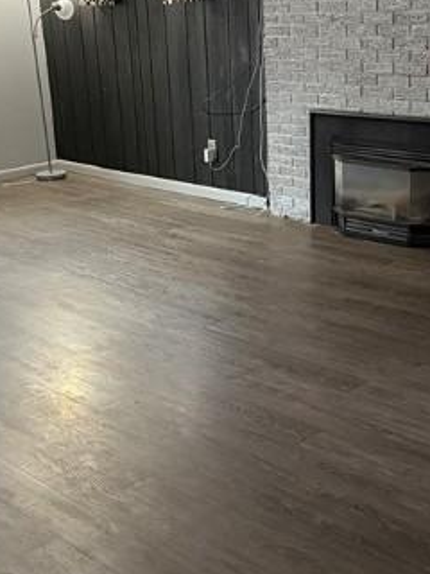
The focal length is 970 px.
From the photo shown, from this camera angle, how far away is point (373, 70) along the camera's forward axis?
17.3ft

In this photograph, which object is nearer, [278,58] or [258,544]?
[258,544]

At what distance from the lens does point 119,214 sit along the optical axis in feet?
20.9

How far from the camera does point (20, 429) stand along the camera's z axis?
3409 mm

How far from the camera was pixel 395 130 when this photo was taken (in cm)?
524

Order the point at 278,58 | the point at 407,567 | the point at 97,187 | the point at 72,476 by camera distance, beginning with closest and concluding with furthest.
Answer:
the point at 407,567 < the point at 72,476 < the point at 278,58 < the point at 97,187

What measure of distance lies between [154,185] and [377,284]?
107 inches

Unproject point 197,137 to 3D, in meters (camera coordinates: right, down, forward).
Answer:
(-0.12, -1.02, 6.56)

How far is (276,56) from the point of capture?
5752 millimetres

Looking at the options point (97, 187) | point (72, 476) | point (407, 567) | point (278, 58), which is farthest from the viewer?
point (97, 187)

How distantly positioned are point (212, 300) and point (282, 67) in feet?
5.98

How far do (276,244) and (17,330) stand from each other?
173cm

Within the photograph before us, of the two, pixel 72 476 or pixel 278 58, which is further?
pixel 278 58

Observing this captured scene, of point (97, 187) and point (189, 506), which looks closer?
point (189, 506)

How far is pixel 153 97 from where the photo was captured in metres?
6.80

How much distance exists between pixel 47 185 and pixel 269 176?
2069 millimetres

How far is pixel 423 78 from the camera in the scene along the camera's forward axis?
5.04m

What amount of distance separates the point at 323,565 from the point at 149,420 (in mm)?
1035

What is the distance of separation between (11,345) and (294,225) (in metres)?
2.26

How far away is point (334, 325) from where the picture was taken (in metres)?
4.23

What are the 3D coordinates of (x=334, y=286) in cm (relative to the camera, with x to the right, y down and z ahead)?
(58, -1, 474)

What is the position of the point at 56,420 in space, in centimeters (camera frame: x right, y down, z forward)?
(-57, 47, 345)

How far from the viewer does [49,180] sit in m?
7.49
